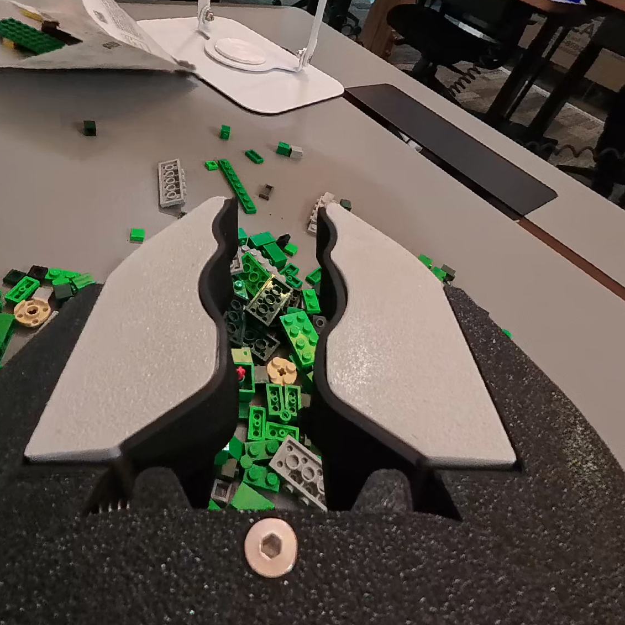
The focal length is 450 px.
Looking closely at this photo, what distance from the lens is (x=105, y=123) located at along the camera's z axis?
0.327m

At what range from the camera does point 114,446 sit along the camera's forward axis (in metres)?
0.065

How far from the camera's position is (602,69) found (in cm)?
319.0

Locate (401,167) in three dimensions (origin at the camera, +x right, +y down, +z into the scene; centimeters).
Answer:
(8.6, -14.7, 42.7)

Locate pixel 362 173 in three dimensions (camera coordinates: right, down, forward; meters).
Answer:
(0.044, -0.132, 0.398)

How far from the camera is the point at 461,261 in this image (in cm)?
35.9

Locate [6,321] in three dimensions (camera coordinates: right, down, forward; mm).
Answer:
(-144, 3, 200)

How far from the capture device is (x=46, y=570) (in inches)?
1.99

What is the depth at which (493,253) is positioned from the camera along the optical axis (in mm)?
378

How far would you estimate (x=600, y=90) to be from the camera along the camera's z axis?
3.298 meters

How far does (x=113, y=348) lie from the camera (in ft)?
0.255

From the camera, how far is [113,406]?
7.0 cm
